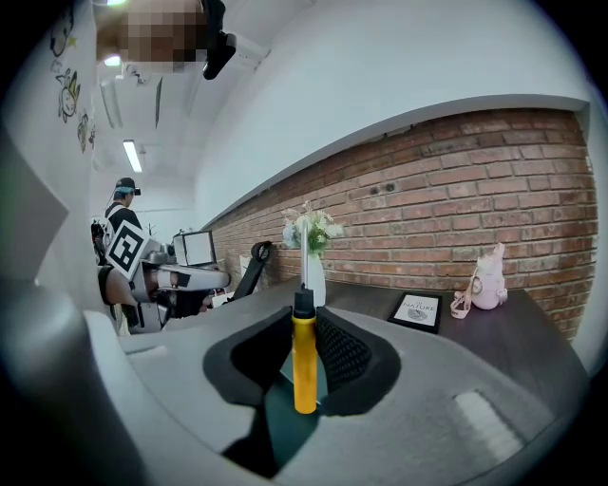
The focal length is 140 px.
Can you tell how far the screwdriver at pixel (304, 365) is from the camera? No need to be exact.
10 cm
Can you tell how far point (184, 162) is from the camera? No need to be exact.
269 cm
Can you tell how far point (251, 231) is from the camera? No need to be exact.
142 cm
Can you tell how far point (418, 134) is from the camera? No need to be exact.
41 cm
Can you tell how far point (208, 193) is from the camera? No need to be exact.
213 cm
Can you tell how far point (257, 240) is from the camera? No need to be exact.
134 cm
